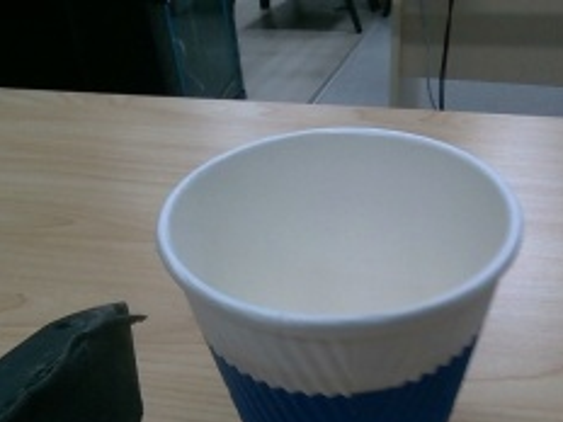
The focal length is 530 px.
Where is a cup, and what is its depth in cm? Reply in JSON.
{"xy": [340, 231], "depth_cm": 15.6}
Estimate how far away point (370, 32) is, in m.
3.034
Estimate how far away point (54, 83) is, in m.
1.275
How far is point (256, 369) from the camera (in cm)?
10.6
